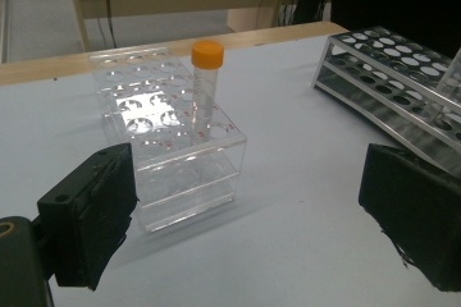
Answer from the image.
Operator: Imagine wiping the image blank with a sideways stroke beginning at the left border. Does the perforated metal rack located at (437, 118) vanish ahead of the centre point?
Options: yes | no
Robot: no
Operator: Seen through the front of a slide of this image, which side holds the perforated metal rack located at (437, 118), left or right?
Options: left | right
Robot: right
